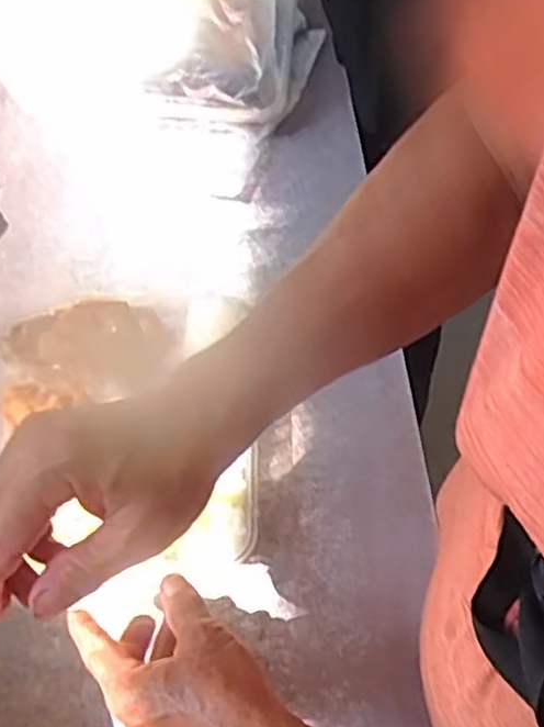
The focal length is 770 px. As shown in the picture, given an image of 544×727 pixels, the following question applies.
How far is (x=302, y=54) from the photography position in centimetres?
77.6

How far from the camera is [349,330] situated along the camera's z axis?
1.221 ft

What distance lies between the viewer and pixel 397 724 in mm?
423

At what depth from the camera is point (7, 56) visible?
793 millimetres

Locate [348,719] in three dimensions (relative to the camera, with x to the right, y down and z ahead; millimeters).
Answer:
(45, 214, 427)

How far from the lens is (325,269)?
36.7 centimetres

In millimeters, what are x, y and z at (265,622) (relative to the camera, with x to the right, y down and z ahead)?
(-4, 165, 468)

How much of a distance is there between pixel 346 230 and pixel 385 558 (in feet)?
0.728

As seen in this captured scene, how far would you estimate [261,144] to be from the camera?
71.4 cm

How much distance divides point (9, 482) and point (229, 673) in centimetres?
13.2

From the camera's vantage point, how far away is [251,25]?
65.0 cm

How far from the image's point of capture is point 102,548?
30.8 centimetres

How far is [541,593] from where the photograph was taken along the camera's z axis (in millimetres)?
294

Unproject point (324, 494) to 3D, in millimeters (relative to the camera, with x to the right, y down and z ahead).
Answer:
(36, 93, 521)
